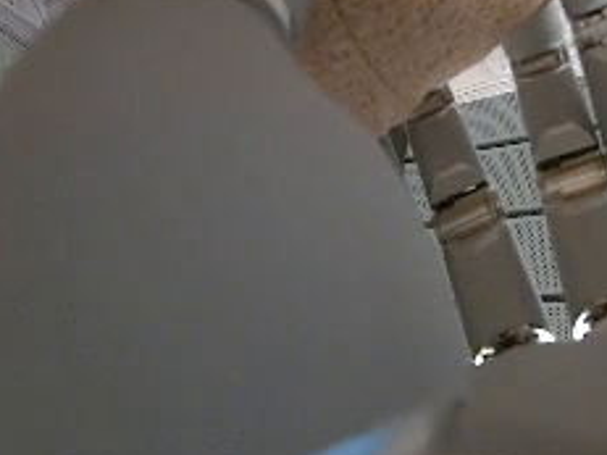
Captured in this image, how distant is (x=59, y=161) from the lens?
60mm

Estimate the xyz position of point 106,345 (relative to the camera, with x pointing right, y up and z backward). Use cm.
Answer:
(-1.6, -0.9, -5.5)

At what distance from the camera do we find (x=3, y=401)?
56 millimetres

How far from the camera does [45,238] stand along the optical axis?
0.193 ft

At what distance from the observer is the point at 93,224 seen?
0.06m

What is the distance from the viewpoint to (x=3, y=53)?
0.89 m

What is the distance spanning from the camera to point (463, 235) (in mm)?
130

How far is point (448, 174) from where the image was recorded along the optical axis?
0.449 feet

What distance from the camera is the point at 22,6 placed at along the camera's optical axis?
71.5cm

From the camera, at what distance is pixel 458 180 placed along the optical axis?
0.14 m
